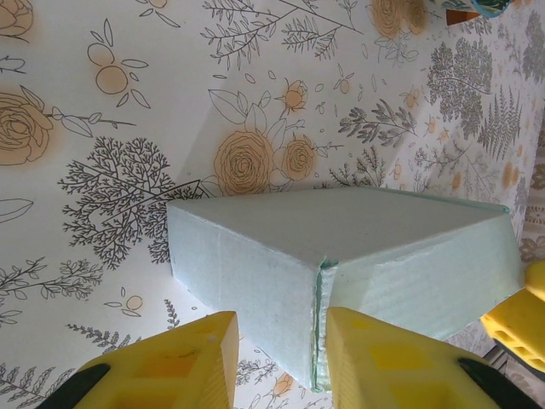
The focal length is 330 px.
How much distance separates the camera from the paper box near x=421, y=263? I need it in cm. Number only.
12.5
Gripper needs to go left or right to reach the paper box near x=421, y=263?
right
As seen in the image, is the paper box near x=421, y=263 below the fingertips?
no
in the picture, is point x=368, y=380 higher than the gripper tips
no
